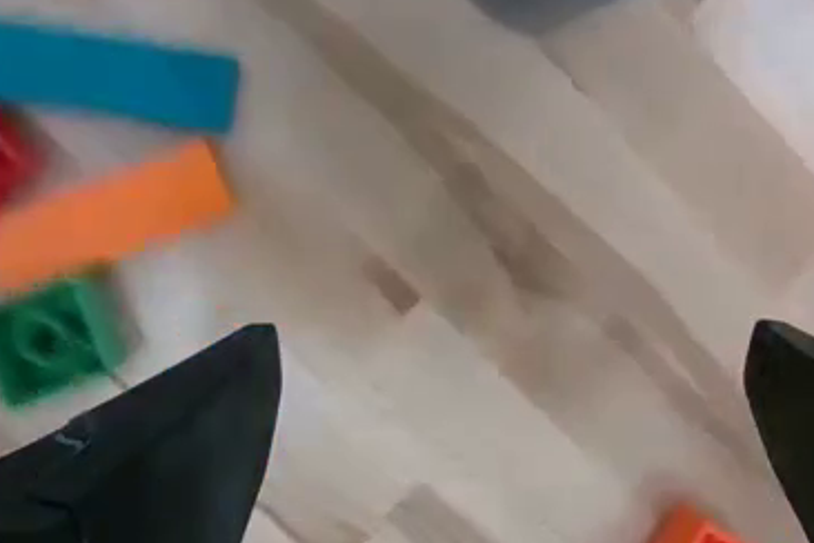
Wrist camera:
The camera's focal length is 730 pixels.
To line up with the gripper, the orange bar seen at <161, 199> should be shifted sideways, as seen in the image, to the right.
In this shot, the vertical image direction of the small green cube seen at <47, 334> with respect to the orange bar seen at <161, 199> is down.
The position of the orange bar seen at <161, 199>, relative to the blue block seen at <47, 65> in the camera's left/right, up/down and forward/back directions, is 0.030 m right, 0.038 m down and 0.006 m forward.
From the camera's view, the hand is located, with respect to the small green cube seen at <47, 334>, on the right.
